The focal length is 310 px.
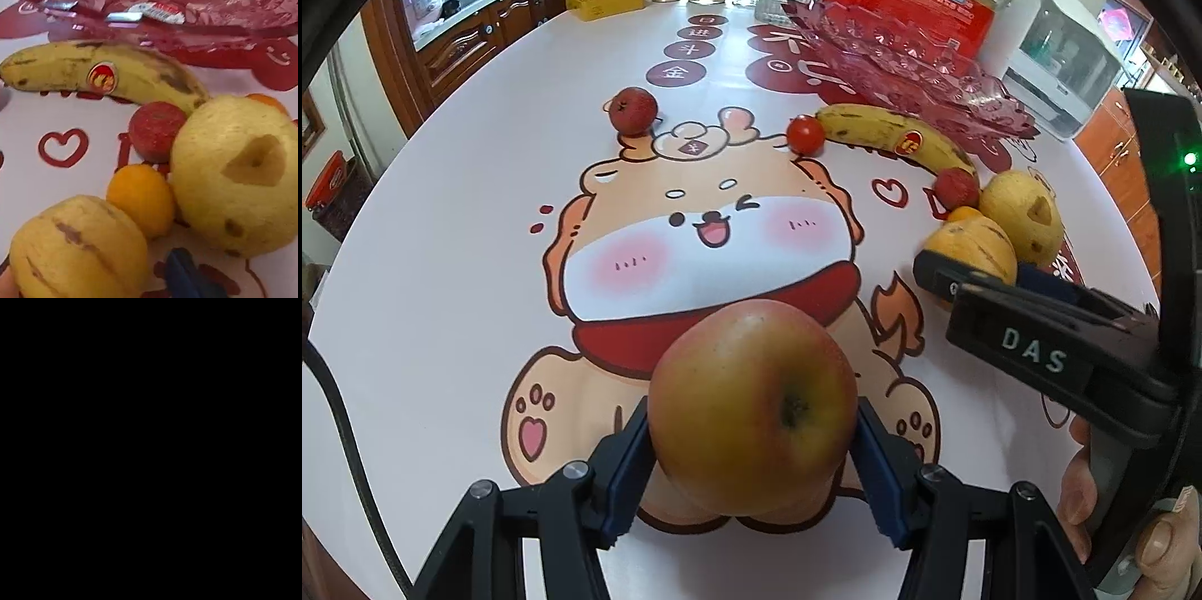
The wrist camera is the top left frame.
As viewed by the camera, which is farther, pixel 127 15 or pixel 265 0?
pixel 265 0

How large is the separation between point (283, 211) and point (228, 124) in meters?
0.041

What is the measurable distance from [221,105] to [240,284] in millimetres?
88

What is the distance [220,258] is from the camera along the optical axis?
0.146 metres

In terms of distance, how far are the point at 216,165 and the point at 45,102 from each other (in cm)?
12.8

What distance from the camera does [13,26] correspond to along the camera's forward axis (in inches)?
9.88

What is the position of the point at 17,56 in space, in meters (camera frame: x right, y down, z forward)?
(-0.084, -0.063, 0.181)

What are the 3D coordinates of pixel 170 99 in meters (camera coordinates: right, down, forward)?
(0.013, -0.029, 0.177)

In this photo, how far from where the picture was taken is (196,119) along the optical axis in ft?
0.423

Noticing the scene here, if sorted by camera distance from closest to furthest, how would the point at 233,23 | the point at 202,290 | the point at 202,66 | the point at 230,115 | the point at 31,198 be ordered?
the point at 202,290
the point at 230,115
the point at 31,198
the point at 202,66
the point at 233,23

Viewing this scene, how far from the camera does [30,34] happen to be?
0.243m

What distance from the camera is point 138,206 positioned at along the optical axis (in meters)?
0.129

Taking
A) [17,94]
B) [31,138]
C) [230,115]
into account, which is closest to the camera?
[230,115]

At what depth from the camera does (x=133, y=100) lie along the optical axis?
0.628 feet

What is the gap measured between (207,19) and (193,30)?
0.533ft

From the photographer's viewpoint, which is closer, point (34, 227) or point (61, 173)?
point (34, 227)

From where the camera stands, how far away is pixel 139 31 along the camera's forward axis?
0.149 metres

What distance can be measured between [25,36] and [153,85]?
0.140 m

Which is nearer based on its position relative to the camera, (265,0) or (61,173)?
(61,173)

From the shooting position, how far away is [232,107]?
124 millimetres

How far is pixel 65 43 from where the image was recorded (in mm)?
185

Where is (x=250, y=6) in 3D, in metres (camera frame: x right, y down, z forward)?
(0.107, -0.139, 0.265)

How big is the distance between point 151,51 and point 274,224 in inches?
4.98
